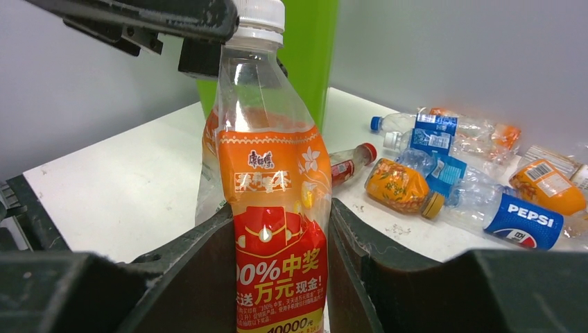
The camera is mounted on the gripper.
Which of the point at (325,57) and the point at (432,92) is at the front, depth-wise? The point at (325,57)
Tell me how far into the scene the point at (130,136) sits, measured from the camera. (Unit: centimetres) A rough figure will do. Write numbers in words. Sixty-six centimetres
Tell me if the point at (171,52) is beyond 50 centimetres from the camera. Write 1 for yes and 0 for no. 1
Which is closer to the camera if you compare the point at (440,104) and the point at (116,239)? The point at (116,239)
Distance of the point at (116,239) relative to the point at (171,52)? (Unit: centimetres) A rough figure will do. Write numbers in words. Forty-seven centimetres
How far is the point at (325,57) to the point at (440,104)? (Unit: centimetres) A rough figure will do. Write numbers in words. Thirty-four centimetres
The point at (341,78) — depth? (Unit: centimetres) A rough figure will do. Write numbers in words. Eighty-three centimetres
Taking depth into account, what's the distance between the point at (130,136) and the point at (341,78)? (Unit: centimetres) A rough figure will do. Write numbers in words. Fifty-five centimetres
